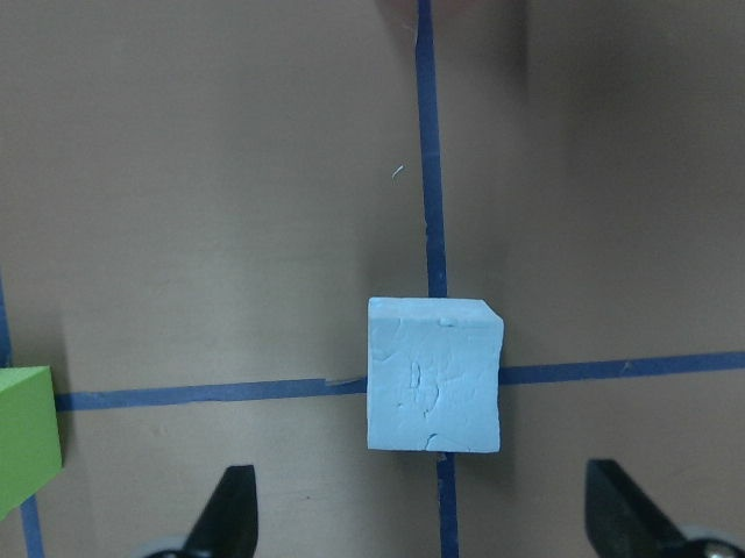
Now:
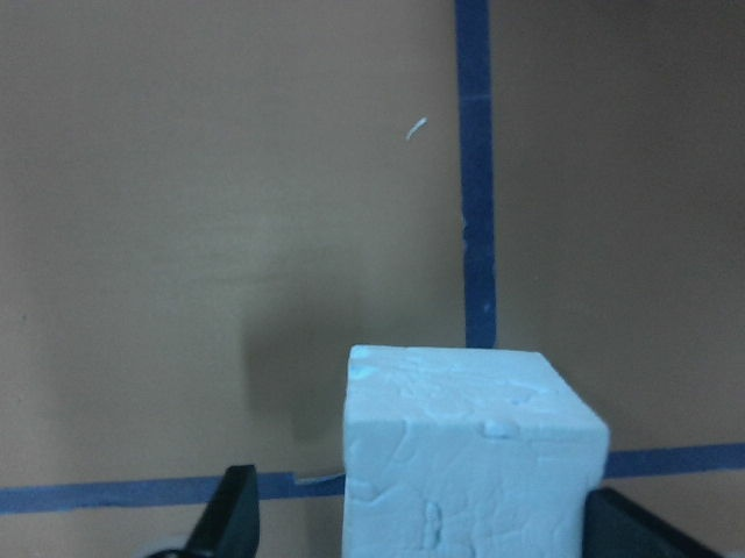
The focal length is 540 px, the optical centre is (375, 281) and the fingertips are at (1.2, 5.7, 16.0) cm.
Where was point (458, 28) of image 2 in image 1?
[420, 116]
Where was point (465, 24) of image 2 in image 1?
[424, 114]
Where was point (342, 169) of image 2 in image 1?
[356, 194]
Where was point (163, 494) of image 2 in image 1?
[244, 393]
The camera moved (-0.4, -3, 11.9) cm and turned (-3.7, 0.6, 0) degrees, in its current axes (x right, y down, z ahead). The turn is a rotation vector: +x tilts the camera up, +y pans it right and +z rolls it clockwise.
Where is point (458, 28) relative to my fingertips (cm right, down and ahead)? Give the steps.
Same point in image 1: (420, 116)
Lens distortion: small
Without the rotation = (420, 116) rotated by (3.7, -0.6, 0) degrees = (415, 77)
Disparity in y = 77 - 28 = 49 px
Pixels from centre = 77 - 281 = -204 px
Depth = (focal length × move down - pixels from centre × move ahead) / disparity = (540 × (-3) - (-204) × 11.9) / 49 = (-1620 - (-2427.6)) / 49 = 807.6 / 49 = 16.5 cm
Right of the camera = (x - centre x) × depth / focal length = (458 - 375) × 16.5 / 540 = 2.5 cm
Down from the camera = (y - centre y) × depth / focal length = (28 - 281) × 16.5 / 540 = -7.7 cm
Offset = (right, down, depth) - fingertips = (2.5, -7.7, 16.5) - (1.2, 5.7, 16.0) = (1.3, -13.4, 0.5) cm
Between the fingers? no
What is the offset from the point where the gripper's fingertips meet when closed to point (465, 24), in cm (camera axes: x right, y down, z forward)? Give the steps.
Same point in image 1: (424, 114)
Lens distortion: small
Without the rotation = (424, 114) rotated by (3.7, -0.6, 0) degrees = (419, 75)
Disparity in y = 75 - 24 = 51 px
Pixels from centre = 75 - 281 = -206 px
Depth = (focal length × move down - pixels from centre × move ahead) / disparity = (540 × (-3) - (-206) × 11.9) / 51 = (-1620 - (-2451.4)) / 51 = 831.4 / 51 = 16.3 cm
Right of the camera = (x - centre x) × depth / focal length = (465 - 375) × 16.3 / 540 = 2.7 cm
Down from the camera = (y - centre y) × depth / focal length = (24 - 281) × 16.3 / 540 = -7.8 cm
Offset = (right, down, depth) - fingertips = (2.7, -7.8, 16.3) - (1.2, 5.7, 16.0) = (1.5, -13.5, 0.3) cm
Between the fingers? no
